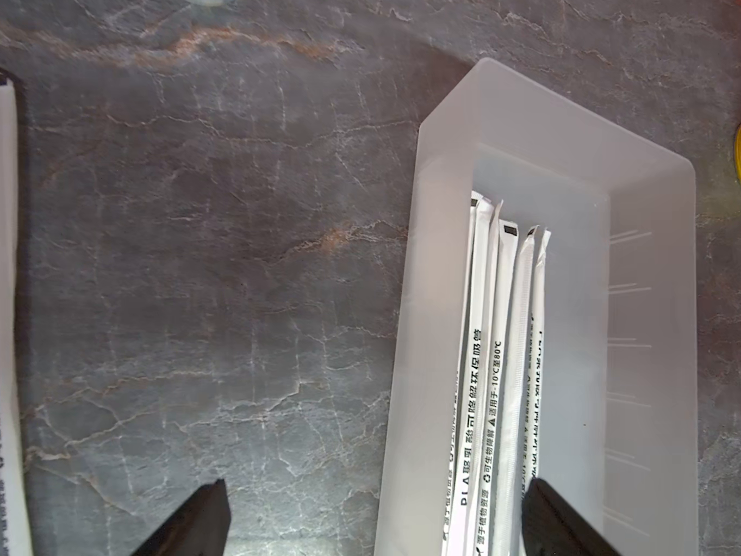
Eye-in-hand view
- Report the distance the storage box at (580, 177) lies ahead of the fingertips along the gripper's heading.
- That'd be 8.2 inches.
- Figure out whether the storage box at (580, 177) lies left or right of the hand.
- Right.
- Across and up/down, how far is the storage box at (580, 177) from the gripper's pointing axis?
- It's 5.9 inches to the right and 1.5 inches up in the gripper's frame.
